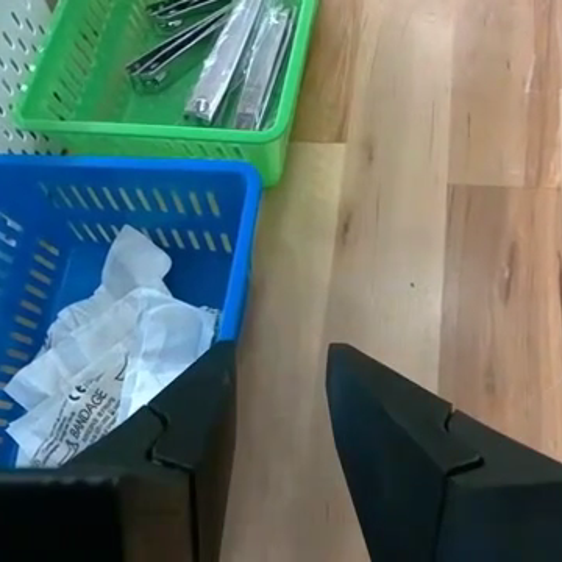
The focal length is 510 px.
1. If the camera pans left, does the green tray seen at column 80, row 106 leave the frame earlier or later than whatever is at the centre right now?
later
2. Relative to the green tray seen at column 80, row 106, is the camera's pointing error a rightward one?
yes
